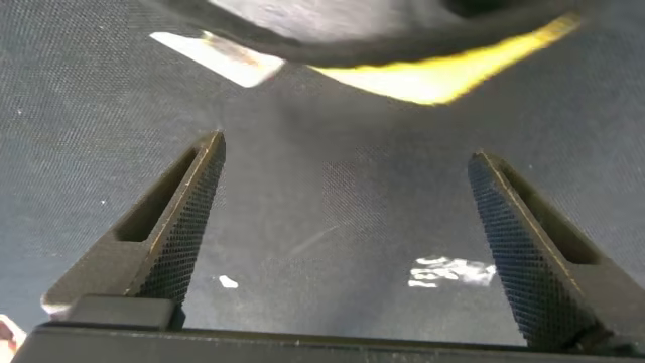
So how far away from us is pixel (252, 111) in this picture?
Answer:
It's 17.2 cm away.
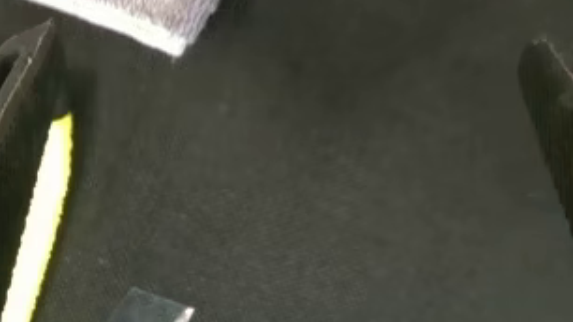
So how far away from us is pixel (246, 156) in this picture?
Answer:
It's 19.1 cm away.
